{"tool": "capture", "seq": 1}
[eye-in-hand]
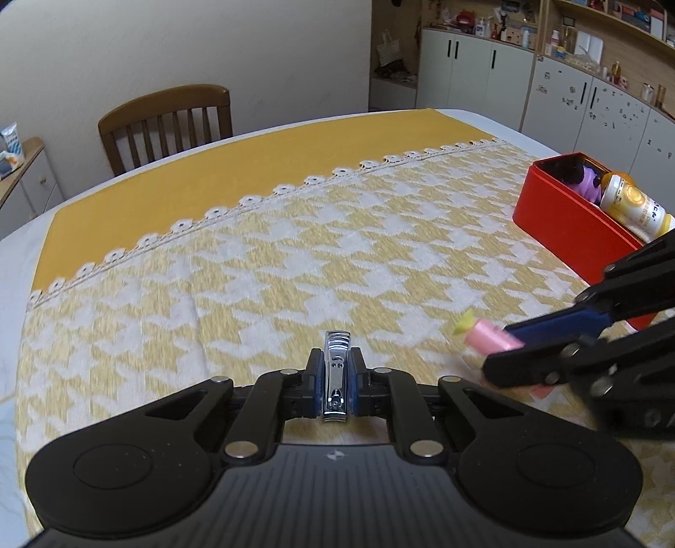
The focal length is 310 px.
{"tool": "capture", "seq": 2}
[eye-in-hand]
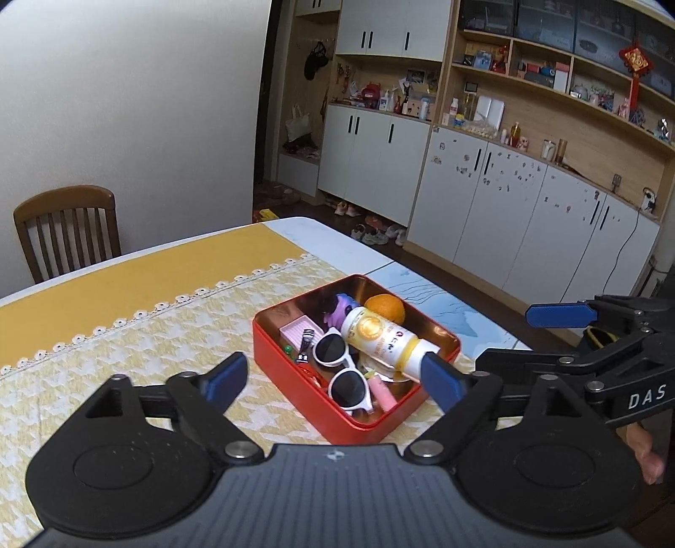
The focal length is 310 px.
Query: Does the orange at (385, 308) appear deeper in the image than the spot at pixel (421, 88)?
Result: No.
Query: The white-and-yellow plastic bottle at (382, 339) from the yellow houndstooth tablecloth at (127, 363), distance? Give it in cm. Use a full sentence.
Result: The distance of the white-and-yellow plastic bottle at (382, 339) from the yellow houndstooth tablecloth at (127, 363) is about 31.3 centimetres.
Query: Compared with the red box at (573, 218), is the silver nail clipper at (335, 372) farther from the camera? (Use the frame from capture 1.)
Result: No.
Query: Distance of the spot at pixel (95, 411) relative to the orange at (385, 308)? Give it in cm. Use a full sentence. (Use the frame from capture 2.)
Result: distance from the orange at (385, 308) to the spot at pixel (95, 411) is roughly 34.0 centimetres
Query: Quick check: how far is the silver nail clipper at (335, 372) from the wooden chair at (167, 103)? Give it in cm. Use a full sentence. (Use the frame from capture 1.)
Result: Measured point to point, the silver nail clipper at (335, 372) and the wooden chair at (167, 103) are 97.9 centimetres apart.
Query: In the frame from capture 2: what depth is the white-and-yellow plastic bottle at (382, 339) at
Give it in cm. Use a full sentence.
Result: From where the picture was taken, the white-and-yellow plastic bottle at (382, 339) is about 32.8 centimetres away.
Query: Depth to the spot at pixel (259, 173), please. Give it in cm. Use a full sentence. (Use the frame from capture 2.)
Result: The z-distance from the camera to the spot at pixel (259, 173) is 317.5 centimetres.
